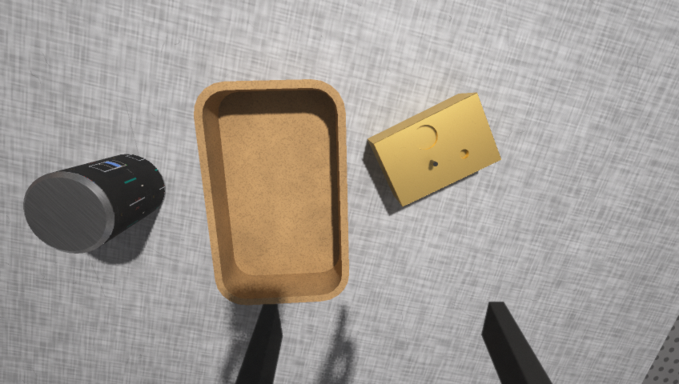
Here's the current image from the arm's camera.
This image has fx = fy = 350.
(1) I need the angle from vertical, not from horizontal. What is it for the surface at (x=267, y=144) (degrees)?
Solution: 90
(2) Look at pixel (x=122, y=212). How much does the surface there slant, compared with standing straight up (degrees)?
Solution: 0
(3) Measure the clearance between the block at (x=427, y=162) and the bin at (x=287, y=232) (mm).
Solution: 28
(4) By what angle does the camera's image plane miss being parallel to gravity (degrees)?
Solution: 75
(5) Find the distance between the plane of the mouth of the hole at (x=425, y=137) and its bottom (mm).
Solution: 4
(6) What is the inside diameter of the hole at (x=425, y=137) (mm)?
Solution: 26
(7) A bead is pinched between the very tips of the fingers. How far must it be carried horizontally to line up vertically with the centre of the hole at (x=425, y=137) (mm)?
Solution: 97
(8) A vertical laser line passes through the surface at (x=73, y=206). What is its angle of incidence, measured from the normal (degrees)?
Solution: 0
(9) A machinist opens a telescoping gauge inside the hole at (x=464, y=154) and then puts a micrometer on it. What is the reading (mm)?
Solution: 10
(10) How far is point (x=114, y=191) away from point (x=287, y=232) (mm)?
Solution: 185
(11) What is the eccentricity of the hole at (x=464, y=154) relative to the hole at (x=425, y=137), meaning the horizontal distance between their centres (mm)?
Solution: 46
